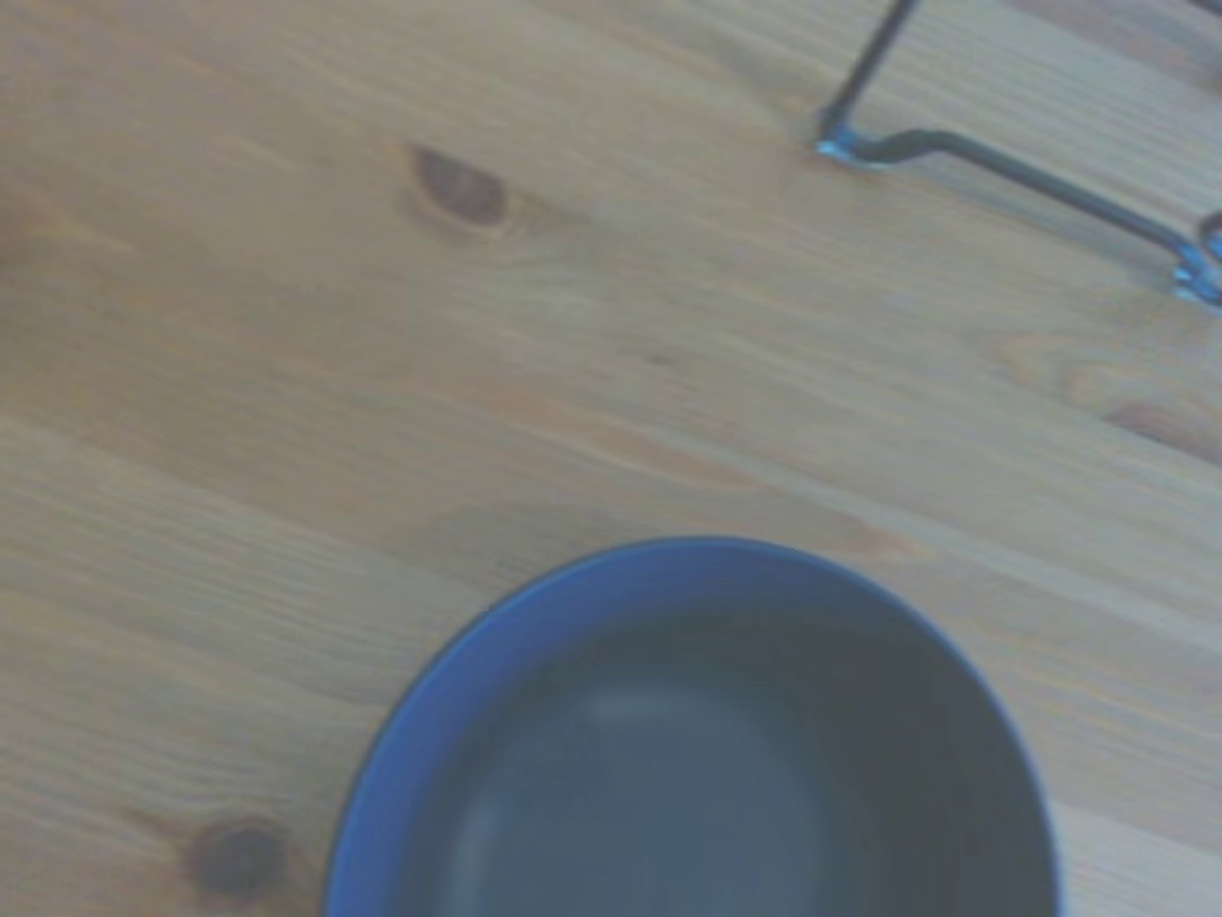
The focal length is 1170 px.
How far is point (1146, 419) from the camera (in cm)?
28.9
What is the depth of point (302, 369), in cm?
25.6
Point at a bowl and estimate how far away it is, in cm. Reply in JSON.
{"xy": [690, 726], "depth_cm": 24.8}
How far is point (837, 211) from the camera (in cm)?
29.0
